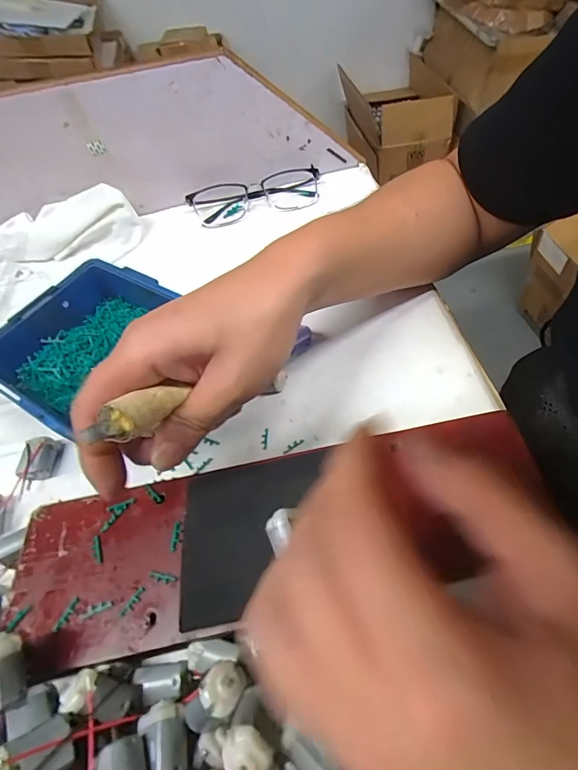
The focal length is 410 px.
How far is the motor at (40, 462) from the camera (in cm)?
28.1
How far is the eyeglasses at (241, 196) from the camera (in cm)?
45.0
